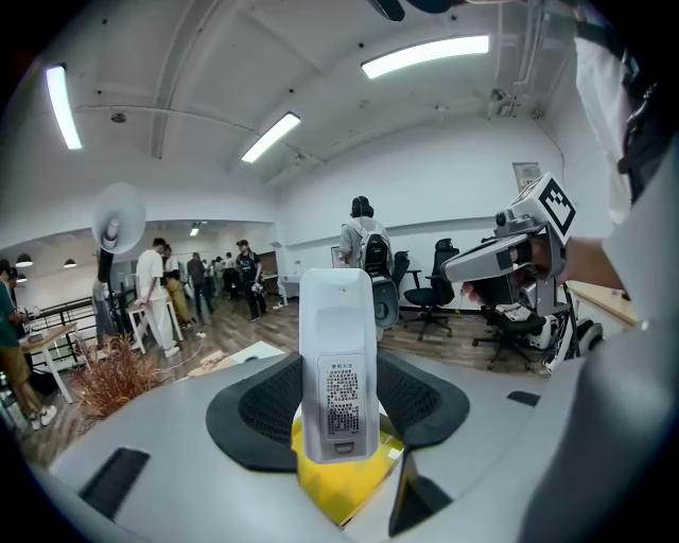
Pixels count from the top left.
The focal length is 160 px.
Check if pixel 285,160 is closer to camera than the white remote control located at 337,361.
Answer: no
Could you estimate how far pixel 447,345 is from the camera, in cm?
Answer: Pixel 447,345 appears at a camera distance of 152.1 centimetres.
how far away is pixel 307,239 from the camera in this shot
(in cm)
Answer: Pixel 307,239 appears at a camera distance of 349.1 centimetres.
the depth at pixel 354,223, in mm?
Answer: From the viewpoint of this photo, pixel 354,223 is 1473 millimetres away.
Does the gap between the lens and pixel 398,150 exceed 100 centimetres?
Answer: yes
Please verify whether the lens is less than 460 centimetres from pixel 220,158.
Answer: yes
